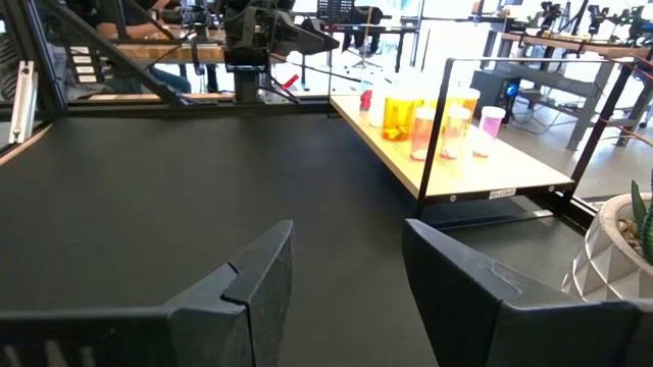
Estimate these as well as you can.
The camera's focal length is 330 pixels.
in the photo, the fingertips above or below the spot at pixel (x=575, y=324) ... above
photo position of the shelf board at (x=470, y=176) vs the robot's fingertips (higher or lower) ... higher
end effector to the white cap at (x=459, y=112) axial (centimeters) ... 31.9
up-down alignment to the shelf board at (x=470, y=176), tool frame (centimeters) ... down: 7.1
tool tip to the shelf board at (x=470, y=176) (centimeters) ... 31.2
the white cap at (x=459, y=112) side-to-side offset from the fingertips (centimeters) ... right: 15.6
